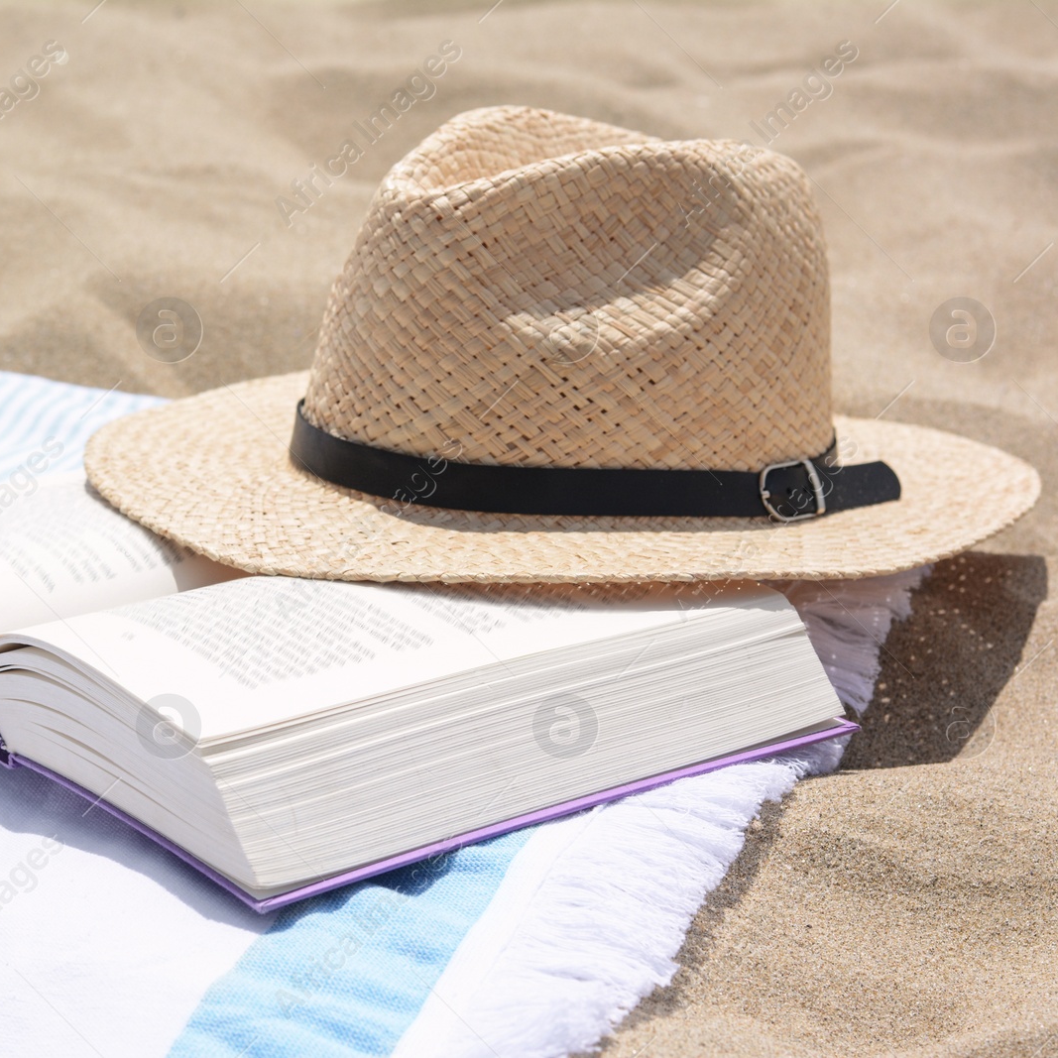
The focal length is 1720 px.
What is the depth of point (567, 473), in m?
0.507
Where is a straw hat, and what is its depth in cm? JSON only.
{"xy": [562, 384], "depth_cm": 49.7}
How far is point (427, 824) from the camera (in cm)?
43.6
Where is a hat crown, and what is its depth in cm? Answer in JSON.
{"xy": [582, 301], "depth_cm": 50.3}
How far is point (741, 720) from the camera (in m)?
0.476
